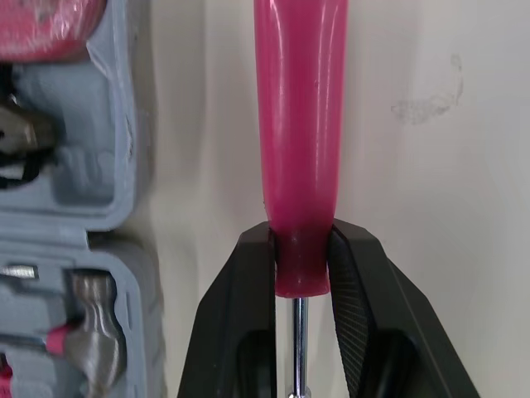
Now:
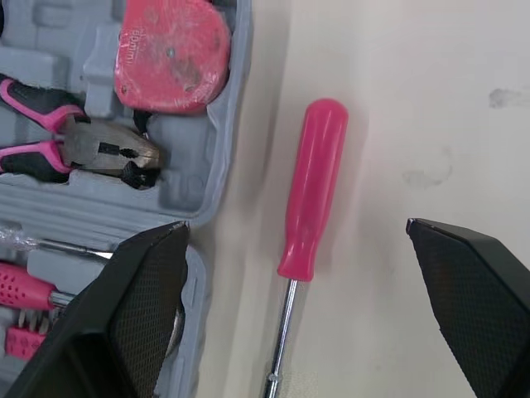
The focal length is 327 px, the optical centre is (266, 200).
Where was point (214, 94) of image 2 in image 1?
[89, 24]
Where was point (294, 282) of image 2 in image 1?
hidden
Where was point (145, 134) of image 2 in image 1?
[11, 98]
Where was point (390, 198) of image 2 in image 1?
[378, 146]
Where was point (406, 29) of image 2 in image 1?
out of view
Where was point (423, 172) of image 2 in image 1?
[423, 103]
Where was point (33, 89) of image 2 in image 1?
out of view
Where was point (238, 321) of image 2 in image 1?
hidden
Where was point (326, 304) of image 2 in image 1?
hidden
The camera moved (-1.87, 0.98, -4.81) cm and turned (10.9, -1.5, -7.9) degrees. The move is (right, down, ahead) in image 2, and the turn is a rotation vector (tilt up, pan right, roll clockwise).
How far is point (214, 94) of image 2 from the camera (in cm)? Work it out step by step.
Same point in image 1: (89, 24)
Lens distortion: small
Without the rotation = (89, 24) rotated by (-10.9, 1.5, 7.9) degrees = (133, 80)
Parallax in x = 133 - 214 = -81 px
Pixels from centre = 133 - 266 = -133 px
Depth = (focal length * move right - pixels from centre * move ahead) / parallax = (327 * (-1.87) - (-133) * (-4.81)) / (-81) = (-611.49 - 639.73) / (-81) = -1251.22 / (-81) = 15.4 cm
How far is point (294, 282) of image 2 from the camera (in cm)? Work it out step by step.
Same point in image 1: hidden, so can't triangulate
Estimated depth ≈ 16.8 cm
